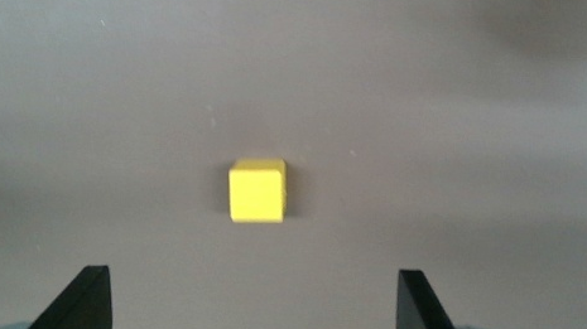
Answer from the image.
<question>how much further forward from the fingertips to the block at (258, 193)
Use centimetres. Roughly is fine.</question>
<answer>It's 30 centimetres.</answer>
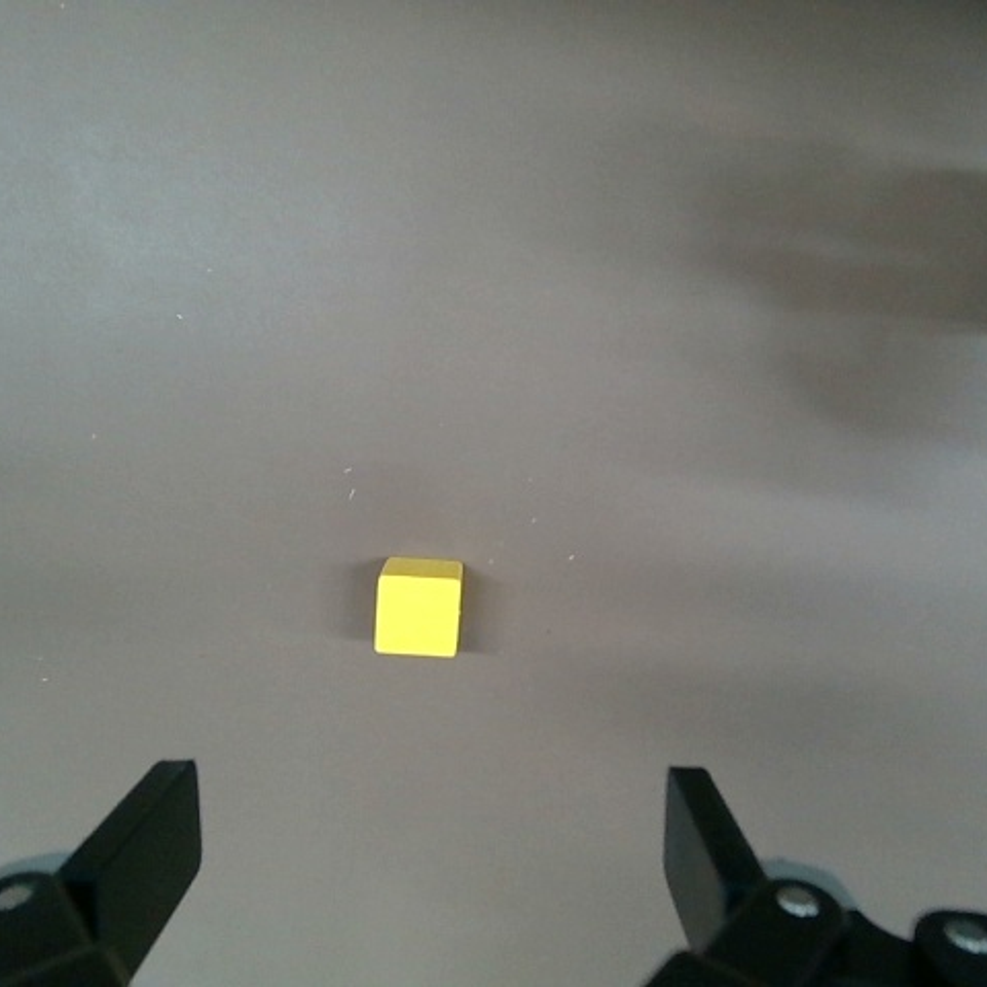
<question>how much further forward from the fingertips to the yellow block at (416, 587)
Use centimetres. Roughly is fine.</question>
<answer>It's 31 centimetres.</answer>
